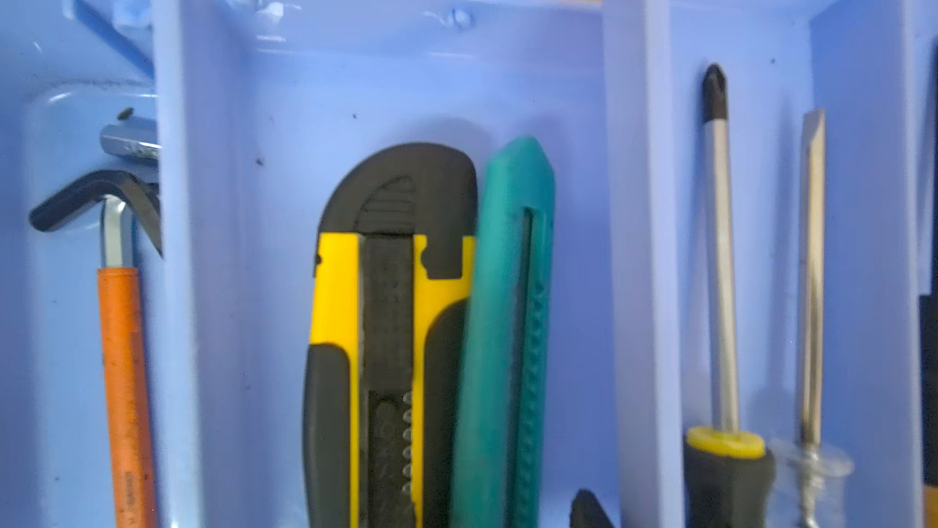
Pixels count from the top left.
**Question:** Suppose the dark hex key at (81, 201) stays put and the teal knife at (511, 311) gets nudged away from it. Seen from the camera, does the teal knife at (511, 311) slide right or left?
**Answer:** Right.

**Question:** Suppose someone stood far beyond both objects, looking straight back toward the camera. Which would be nearer to them, the dark hex key at (81, 201) or the teal knife at (511, 311)?
**Answer:** The dark hex key.

**Question:** If the arms must not cross, with one working from the image's left and the other from its right, which object goes to the left arm, the dark hex key at (81, 201) or the teal knife at (511, 311)?
**Answer:** The dark hex key.

**Question:** Flicking between left and right images of a stereo camera here, which would appear to jump less: the teal knife at (511, 311) or the dark hex key at (81, 201)?
**Answer:** The dark hex key.

